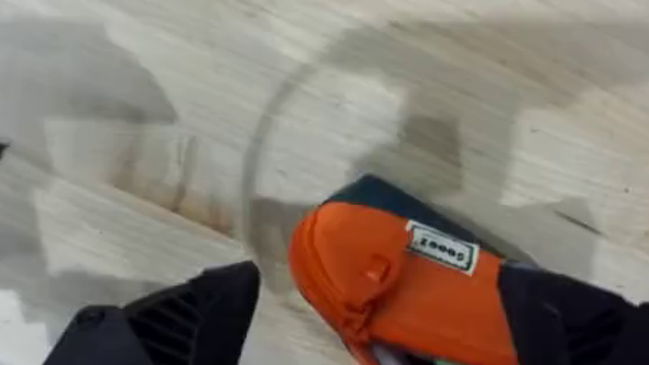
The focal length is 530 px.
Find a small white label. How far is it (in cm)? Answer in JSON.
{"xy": [446, 250], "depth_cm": 25.2}
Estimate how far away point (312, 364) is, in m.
0.320
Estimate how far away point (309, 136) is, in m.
0.286
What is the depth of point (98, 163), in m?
0.296
